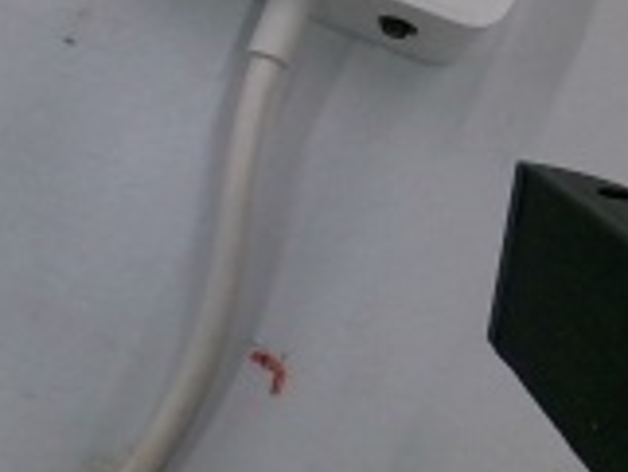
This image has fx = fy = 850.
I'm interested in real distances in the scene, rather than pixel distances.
How far is point (263, 368) to point (548, 345)?
~10.4 cm
From point (228, 189), how far is point (17, 247)?
Around 5.4 cm, point to point.
Estimate how far from the lens point (17, 247) is.
The camera is 19.8 cm from point (17, 247).
Find the distance between point (263, 368) and the camera.
About 20.5 cm.
From the camera's point of view, is point (548, 345) or point (333, 165) farther away?
It would be point (333, 165).
Let me know the depth of point (228, 189).
Its depth is about 19.6 cm.
